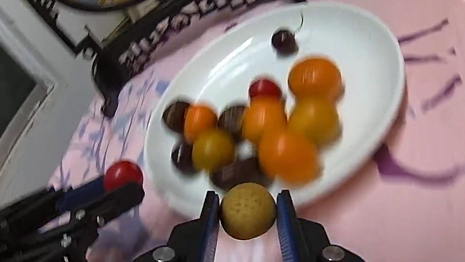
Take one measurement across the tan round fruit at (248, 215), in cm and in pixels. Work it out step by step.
Actual size ≈ 2.5 cm
Edge pixels: (248, 182), (248, 240)
Apparent size = 240 - 182 = 58 px
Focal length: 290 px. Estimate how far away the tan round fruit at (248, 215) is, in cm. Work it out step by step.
Distance from the camera = focal length × actual size / apparent size = 290 × 2.5 / 58 = 12.5 cm
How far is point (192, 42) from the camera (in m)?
0.477
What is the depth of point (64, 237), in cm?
12.6
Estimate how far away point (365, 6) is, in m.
0.305
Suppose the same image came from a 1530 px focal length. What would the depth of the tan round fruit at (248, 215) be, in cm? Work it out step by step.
Distance from the camera = focal length × actual size / apparent size = 1530 × 2.5 / 58 = 65.9 cm
